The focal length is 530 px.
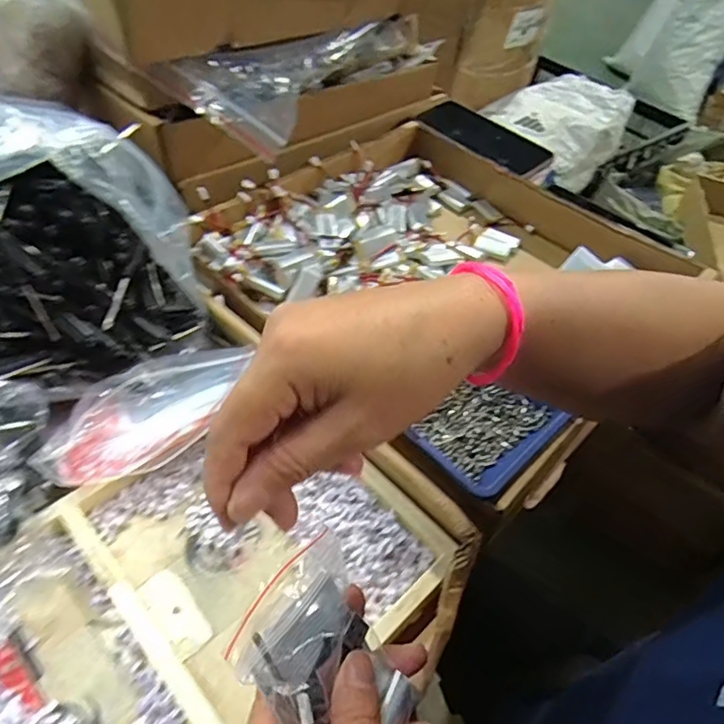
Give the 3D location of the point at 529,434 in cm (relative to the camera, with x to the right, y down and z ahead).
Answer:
(12.1, 5.2, 38.6)

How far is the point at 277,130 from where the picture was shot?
0.479m

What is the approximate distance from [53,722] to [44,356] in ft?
0.712

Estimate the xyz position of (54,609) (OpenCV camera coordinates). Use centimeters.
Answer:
(-17.7, 14.3, 30.9)

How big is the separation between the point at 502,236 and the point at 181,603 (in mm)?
455

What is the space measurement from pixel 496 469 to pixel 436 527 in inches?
2.48

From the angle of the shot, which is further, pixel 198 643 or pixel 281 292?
pixel 281 292

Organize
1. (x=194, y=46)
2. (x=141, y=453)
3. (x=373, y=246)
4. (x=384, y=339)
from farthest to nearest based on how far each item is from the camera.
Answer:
(x=373, y=246), (x=194, y=46), (x=141, y=453), (x=384, y=339)

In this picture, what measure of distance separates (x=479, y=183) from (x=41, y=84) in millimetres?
456

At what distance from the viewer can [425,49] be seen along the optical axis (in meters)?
0.657

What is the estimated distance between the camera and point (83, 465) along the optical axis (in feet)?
1.141

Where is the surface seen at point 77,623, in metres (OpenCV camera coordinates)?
(-0.163, 0.150, 0.306)

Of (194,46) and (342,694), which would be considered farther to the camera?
(194,46)

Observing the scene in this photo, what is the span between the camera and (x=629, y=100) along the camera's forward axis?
1300 millimetres

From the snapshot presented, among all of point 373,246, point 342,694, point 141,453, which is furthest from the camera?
point 373,246

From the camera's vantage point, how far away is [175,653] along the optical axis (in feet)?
0.950

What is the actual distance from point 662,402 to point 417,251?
11.85 inches

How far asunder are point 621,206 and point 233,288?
3.953 feet

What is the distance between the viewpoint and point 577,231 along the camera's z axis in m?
0.559

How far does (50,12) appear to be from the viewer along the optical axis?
18.63 inches

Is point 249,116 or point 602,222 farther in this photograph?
point 602,222

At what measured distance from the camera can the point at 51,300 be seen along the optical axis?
1.229 feet

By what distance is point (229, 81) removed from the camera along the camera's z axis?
476 mm
